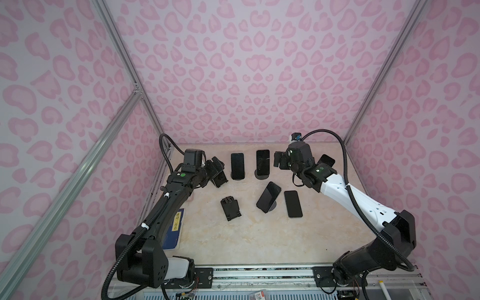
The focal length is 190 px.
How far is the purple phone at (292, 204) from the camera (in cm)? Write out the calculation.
Edges: (290, 190), (295, 217)
True size ≈ 14.3 cm
Apparent size = √((295 - 290)² + (217 - 190)²) = 27 px
Depth = focal length × true size / apparent size = 190 × 14.3 / 27 = 100.6 cm
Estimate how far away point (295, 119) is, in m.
1.133
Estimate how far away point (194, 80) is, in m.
0.938
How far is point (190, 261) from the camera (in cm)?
66.4
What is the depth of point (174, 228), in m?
0.864
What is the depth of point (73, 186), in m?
0.565
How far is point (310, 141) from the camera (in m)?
1.266
